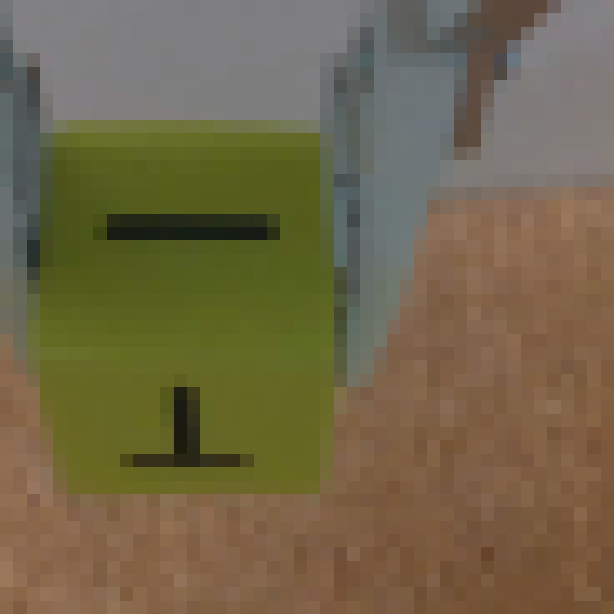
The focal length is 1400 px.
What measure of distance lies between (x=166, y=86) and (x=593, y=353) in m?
0.13

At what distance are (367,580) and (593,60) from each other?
0.15 metres

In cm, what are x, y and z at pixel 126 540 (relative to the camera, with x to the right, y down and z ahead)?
(-4.5, 5.8, 34.7)

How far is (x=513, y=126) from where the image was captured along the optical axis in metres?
0.39

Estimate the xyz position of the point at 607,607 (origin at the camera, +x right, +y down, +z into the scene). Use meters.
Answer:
(0.069, 0.070, 0.330)

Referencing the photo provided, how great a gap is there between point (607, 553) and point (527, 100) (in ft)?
0.40

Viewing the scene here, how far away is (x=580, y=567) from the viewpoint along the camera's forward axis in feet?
1.11

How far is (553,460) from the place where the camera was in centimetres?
35.6

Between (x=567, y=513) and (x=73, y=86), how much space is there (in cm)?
16.6

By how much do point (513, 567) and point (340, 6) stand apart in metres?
0.14

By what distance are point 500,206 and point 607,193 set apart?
0.03 meters

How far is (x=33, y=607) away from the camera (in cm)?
33.7

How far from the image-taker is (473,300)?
39.0 cm

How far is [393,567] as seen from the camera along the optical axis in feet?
1.11

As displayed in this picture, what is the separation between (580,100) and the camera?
38.1 centimetres

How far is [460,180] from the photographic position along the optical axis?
40.1cm

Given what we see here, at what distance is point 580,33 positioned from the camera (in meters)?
0.36

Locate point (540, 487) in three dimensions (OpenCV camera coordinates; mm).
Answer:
(58, 45, 351)
